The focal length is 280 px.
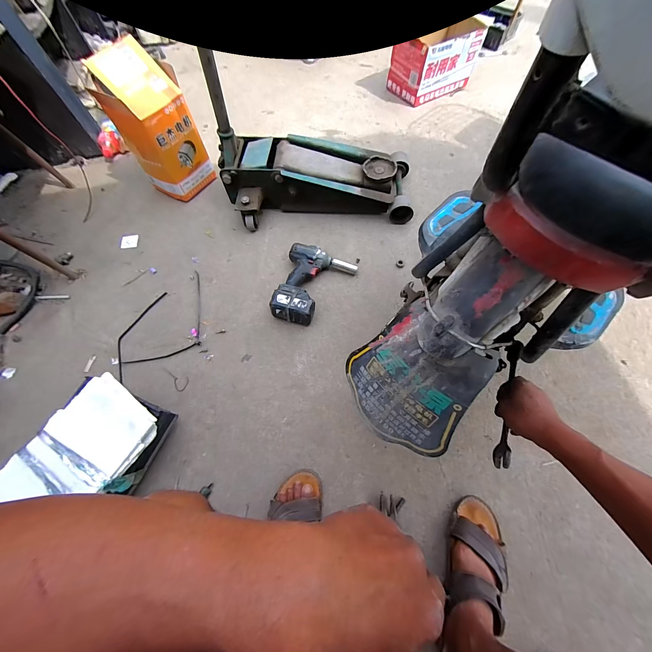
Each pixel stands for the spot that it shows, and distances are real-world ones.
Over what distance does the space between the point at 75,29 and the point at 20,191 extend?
25.36 inches

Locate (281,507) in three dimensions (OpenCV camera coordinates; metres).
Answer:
(-0.090, 0.365, 0.558)

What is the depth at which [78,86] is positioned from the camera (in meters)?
1.01

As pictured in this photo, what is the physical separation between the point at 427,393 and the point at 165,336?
0.67 m

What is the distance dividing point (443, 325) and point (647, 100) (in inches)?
9.87

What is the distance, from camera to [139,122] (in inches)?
27.52

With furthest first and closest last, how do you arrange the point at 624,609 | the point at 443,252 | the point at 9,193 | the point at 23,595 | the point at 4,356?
the point at 9,193 > the point at 4,356 > the point at 624,609 > the point at 443,252 > the point at 23,595

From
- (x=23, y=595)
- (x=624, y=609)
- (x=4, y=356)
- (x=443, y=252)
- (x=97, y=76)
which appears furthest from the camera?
(x=4, y=356)

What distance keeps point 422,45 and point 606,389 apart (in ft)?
3.98

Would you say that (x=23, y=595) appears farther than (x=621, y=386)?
No

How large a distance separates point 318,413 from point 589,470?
47.3 cm

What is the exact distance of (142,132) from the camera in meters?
0.72

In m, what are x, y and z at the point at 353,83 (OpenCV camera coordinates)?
(0.115, -1.021, 1.164)

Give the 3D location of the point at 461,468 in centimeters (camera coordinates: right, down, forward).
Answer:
(30.0, 31.6, 61.4)

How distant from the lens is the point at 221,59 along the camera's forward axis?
1.23 meters

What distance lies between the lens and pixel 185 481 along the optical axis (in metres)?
0.61

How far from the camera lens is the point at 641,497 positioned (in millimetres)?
284

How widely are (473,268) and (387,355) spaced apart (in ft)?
0.60

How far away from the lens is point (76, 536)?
15.7 centimetres

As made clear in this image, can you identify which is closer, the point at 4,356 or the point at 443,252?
the point at 443,252

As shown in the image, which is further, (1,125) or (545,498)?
(1,125)

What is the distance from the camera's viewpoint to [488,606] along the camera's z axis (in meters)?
0.47

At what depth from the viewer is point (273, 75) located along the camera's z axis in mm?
1191
